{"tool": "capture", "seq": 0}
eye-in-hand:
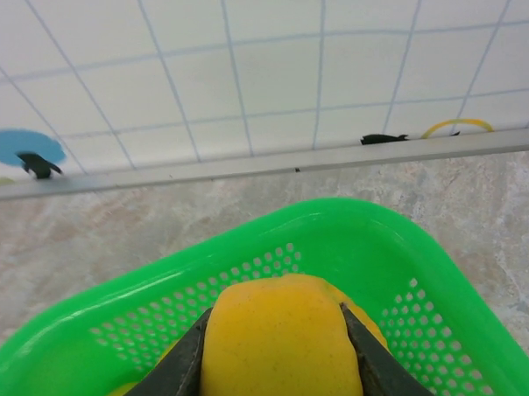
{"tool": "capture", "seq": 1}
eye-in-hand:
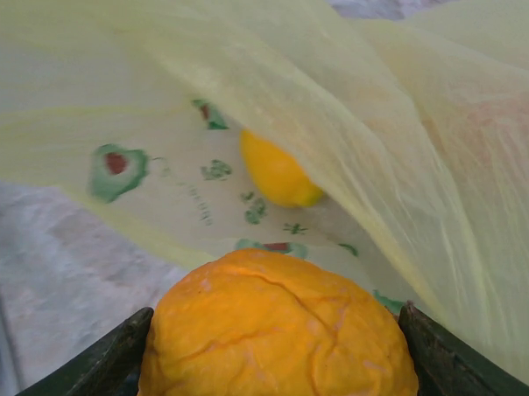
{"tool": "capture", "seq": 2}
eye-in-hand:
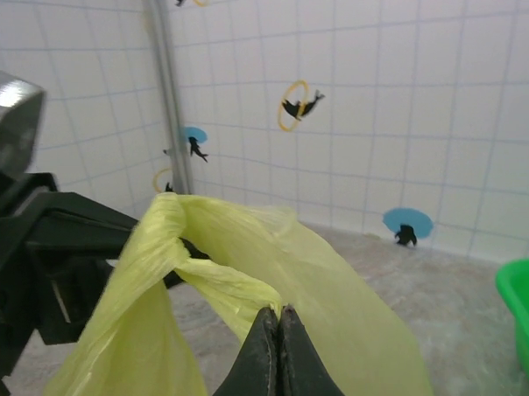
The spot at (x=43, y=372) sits 16 in from the camera.
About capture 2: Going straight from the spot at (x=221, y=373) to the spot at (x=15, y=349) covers 11 in.
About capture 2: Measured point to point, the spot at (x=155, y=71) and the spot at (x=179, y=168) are 10 in apart.
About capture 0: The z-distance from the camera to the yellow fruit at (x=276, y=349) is 3 in.
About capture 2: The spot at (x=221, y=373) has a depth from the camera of 15 in.
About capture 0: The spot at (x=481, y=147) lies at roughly 14 in from the camera.
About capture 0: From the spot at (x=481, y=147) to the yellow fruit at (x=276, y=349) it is 14 in.
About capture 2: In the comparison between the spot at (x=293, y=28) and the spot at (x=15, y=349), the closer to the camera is the spot at (x=15, y=349).
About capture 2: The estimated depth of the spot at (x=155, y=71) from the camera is 32 in.
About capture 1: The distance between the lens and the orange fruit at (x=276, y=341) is 3 in.
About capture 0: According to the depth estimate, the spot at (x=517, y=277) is 10 in from the camera.
